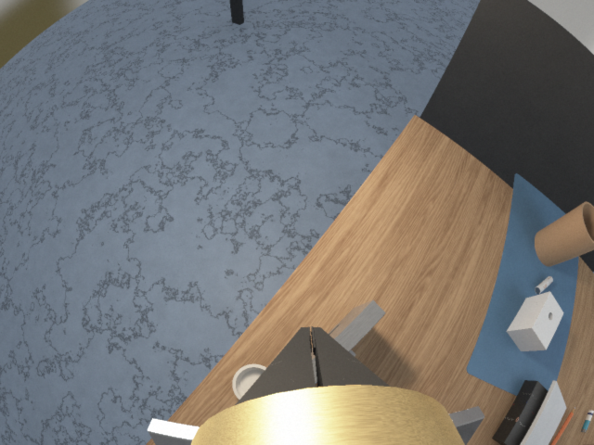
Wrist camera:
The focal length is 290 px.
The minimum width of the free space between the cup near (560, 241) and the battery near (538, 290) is 0.9 inches.
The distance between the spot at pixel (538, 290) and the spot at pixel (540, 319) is 3.8 inches.
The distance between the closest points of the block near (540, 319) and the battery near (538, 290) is 1.0 inches.
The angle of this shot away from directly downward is 22°.
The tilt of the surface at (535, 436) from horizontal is 17°.
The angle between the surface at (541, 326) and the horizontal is 0°.
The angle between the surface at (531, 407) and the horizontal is 1°.
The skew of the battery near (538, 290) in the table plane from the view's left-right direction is 19°.
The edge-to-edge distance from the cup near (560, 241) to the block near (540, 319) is 3.5 inches.
